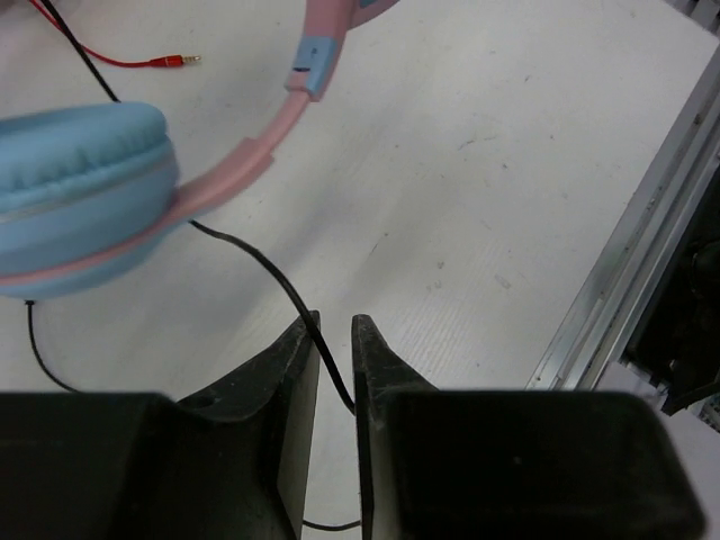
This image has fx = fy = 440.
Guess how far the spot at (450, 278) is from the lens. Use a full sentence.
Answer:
Relative to the camera, the spot at (450, 278) sits at a depth of 13.5 in.
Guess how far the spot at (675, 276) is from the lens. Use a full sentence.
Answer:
Relative to the camera, the spot at (675, 276) sits at a depth of 14.0 in.
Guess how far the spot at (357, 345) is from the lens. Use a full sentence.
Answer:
Relative to the camera, the spot at (357, 345) sits at a depth of 4.4 in.
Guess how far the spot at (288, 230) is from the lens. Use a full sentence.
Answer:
Relative to the camera, the spot at (288, 230) sits at a depth of 13.2 in.
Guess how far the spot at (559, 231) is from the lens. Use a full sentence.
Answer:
Relative to the camera, the spot at (559, 231) sits at a depth of 14.1 in.
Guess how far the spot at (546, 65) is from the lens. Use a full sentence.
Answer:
Relative to the camera, the spot at (546, 65) sits at a depth of 14.8 in.
